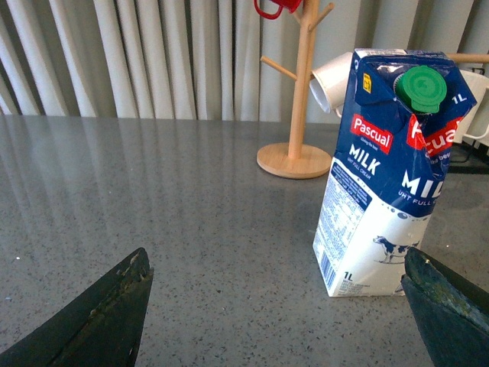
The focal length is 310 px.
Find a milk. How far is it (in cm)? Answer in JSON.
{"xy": [386, 167], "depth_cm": 21.7}
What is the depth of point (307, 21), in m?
0.403
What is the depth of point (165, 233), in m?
0.353
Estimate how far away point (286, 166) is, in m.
0.488
